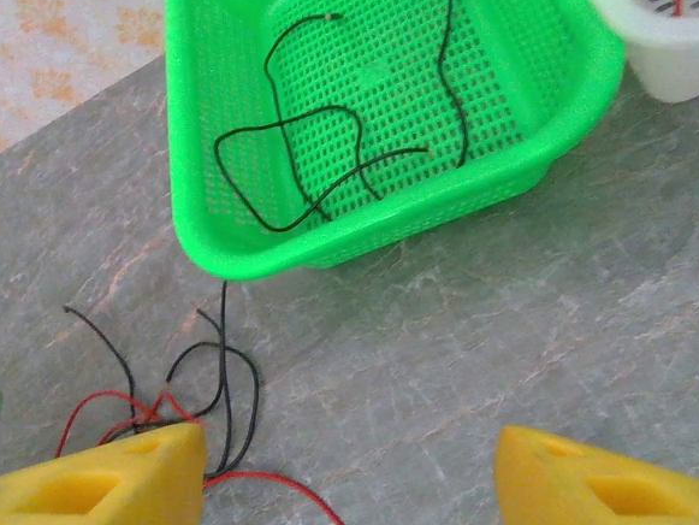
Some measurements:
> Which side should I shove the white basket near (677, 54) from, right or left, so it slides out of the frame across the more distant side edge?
right
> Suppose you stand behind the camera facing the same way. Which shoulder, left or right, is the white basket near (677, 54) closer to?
right
